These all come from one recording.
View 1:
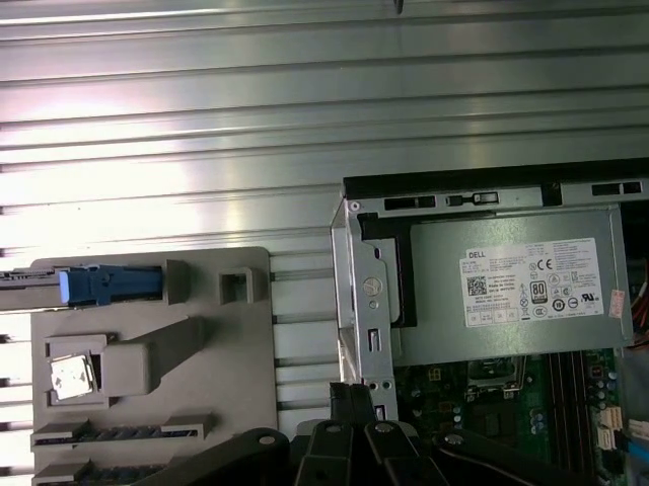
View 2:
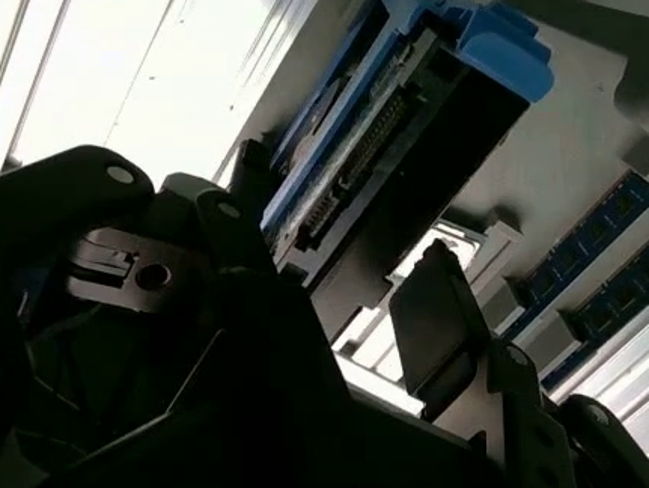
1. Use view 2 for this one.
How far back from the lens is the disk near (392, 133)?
11.7 centimetres
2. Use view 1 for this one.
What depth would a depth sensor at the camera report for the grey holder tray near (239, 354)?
36.3 centimetres
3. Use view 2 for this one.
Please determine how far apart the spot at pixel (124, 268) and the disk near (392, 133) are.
5.7 centimetres
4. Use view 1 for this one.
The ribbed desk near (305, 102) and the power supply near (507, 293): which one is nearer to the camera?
the power supply
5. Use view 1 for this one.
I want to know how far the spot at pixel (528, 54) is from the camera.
38.7 centimetres
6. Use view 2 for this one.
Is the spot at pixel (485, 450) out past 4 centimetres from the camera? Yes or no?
yes
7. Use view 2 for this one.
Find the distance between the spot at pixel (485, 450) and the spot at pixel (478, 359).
2.9 centimetres
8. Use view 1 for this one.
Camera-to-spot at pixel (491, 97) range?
38.4 centimetres
